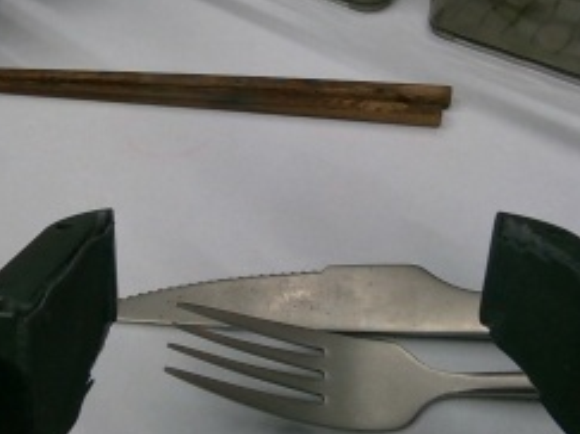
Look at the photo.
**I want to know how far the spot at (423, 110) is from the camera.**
The camera sees the spot at (423, 110) at a depth of 17.8 centimetres.

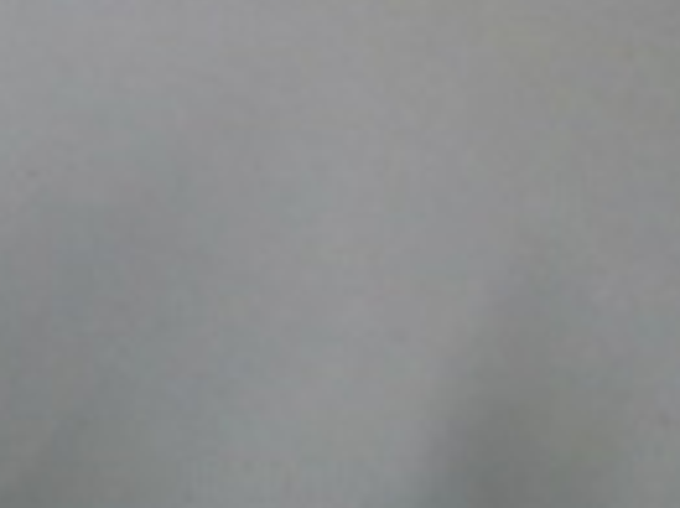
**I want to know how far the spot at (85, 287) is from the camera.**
The camera sees the spot at (85, 287) at a depth of 14.8 centimetres.

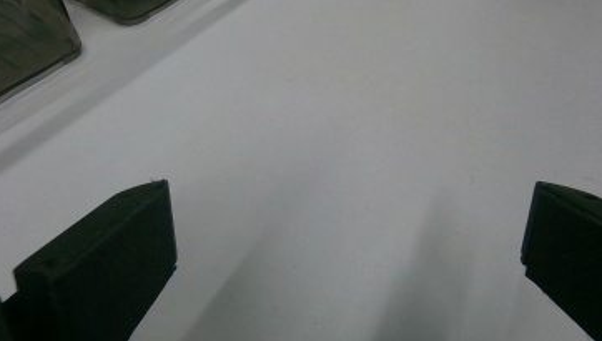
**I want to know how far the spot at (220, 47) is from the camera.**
The camera sees the spot at (220, 47) at a depth of 19.1 centimetres.

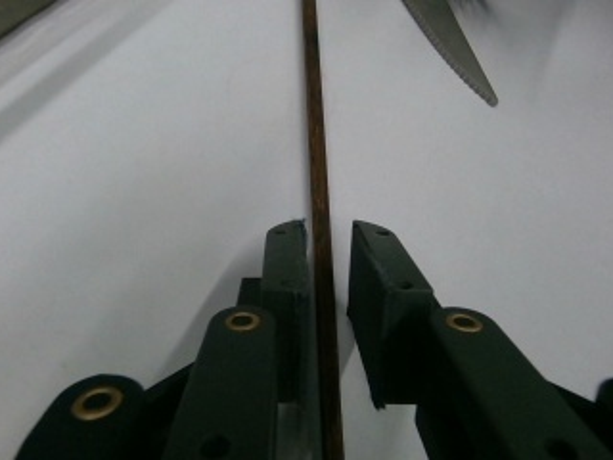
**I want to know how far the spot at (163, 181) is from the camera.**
The camera sees the spot at (163, 181) at a depth of 12.5 centimetres.

